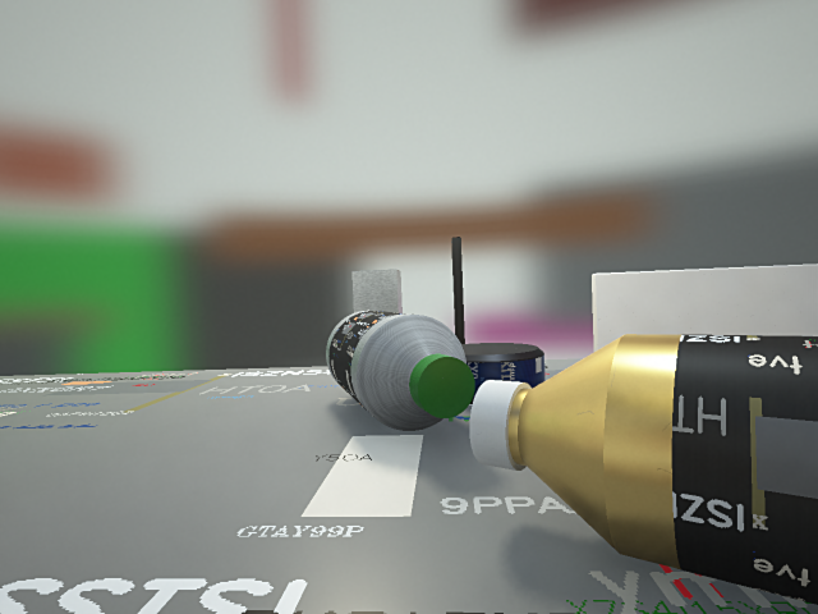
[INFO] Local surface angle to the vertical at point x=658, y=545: 33 deg
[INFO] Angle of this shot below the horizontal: 2 deg
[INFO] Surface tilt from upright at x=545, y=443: 4 deg
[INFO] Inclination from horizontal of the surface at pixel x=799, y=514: 85 deg
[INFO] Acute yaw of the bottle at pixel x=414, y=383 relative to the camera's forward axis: 18 deg
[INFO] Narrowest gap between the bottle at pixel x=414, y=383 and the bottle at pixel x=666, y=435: 5 centimeters
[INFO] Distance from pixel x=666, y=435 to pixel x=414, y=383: 13 centimeters
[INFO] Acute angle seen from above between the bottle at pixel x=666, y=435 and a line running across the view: 34 deg
